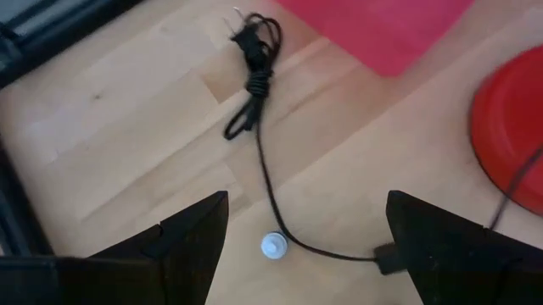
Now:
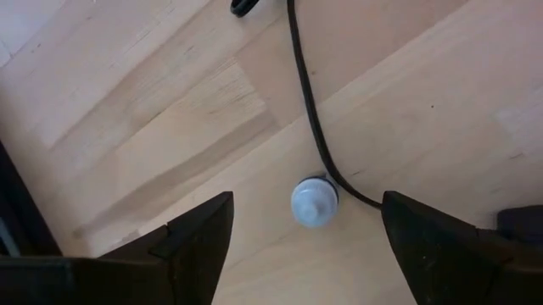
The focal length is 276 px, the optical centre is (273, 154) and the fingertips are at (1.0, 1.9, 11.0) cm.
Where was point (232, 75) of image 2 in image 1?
[222, 172]
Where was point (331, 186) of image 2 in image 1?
[283, 237]
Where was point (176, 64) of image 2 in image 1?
[185, 164]
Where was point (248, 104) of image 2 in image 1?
[232, 189]
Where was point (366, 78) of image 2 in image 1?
[301, 175]
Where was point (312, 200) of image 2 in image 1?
[273, 245]
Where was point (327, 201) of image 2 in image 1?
[281, 244]
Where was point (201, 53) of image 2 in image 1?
[203, 159]
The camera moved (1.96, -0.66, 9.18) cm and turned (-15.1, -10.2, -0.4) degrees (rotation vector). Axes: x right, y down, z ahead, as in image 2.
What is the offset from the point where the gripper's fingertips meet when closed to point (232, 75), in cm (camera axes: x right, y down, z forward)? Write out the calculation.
Match in image 1: (222, 172)
Lens distortion: small
Corrected for the turn = (222, 172) rotated by (15.1, 10.2, 0.4) degrees = (272, 98)
Disparity in x = 272 − 232 = 40 px
Pixels from centre = 272 − 273 = -1 px
Depth = (focal length × move right − pixels from centre × move ahead) / disparity = (276 × 1.96 − (-1) × 9.18) / 40 = (540.96 − (-9.18)) / 40 = 550.14 / 40 = 13.8 cm
Right of the camera = (x − centre x) × depth / focal length = (232 − 273) × 13.8 / 276 = -2.1 cm
Down from the camera = (y − centre y) × depth / focal length = (75 − 154) × 13.8 / 276 = -4.0 cm
Offset = (right, down, depth) − fingertips = (-2.1, -4.0, 13.8) − (1.0, 1.9, 11.0) = (-3.1, -5.9, 2.8) cm
Between the fingers? no
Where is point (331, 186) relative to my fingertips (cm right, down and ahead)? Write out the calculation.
Match in image 1: (283, 237)
Lens distortion: small
Corrected for the turn = (283, 237) rotated by (15.1, 10.2, 0.4) degrees = (331, 163)
Disparity in y = 163 − 186 = -23 px
Pixels from centre = 163 − 154 = 9 px
Depth = (focal length × move down − pixels from centre × move ahead) / disparity = (276 × (-0.66) − 9 × 9.18) / (-23) = (-182.16 − 82.62) / (-23) = -264.78 / (-23) = 11.5 cm
Right of the camera = (x − centre x) × depth / focal length = (331 − 273) × 11.5 / 276 = 2.4 cm
Down from the camera = (y − centre y) × depth / focal length = (186 − 154) × 11.5 / 276 = 1.3 cm
Offset = (right, down, depth) − fingertips = (2.4, 1.3, 11.5) − (1.0, 1.9, 11.0) = (1.4, -0.6, 0.5) cm
Between the fingers? maybe
